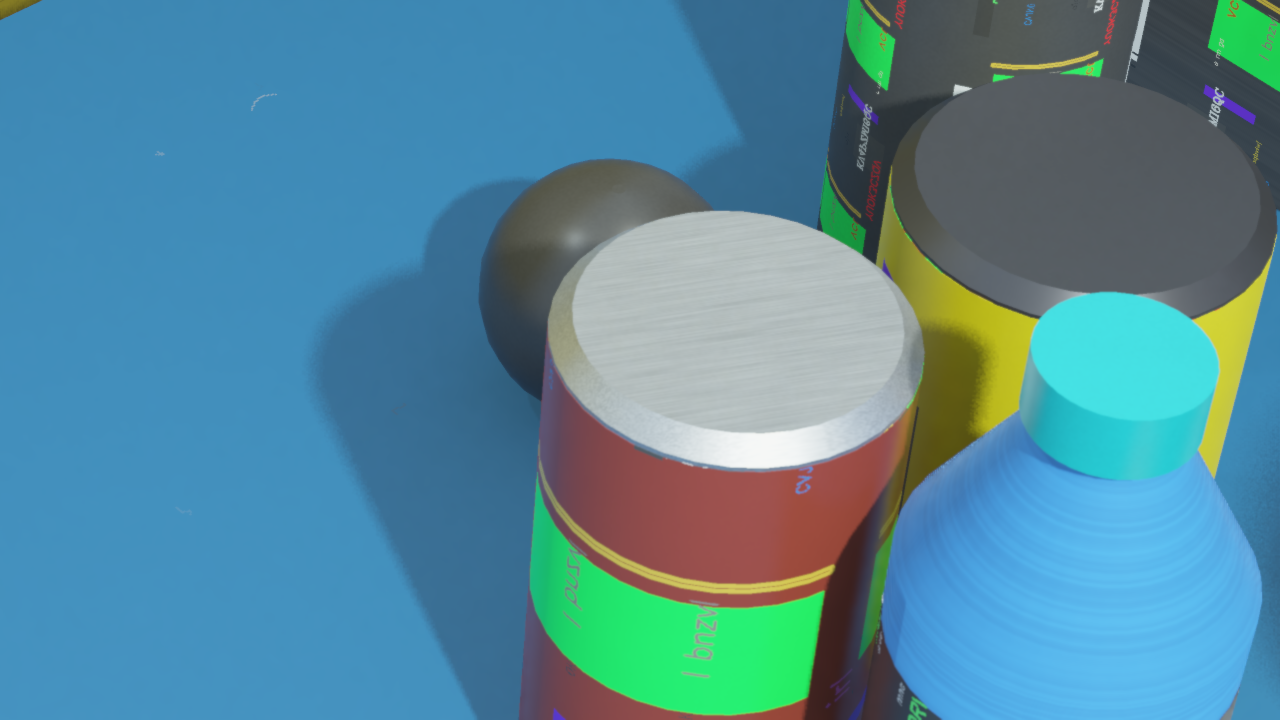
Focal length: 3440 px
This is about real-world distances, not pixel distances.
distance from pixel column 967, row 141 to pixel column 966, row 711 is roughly 5 inches
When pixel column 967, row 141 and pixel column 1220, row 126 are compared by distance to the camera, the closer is pixel column 967, row 141.
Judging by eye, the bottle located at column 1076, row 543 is 22 inches from the camera.
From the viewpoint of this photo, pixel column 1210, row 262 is 25 inches away.
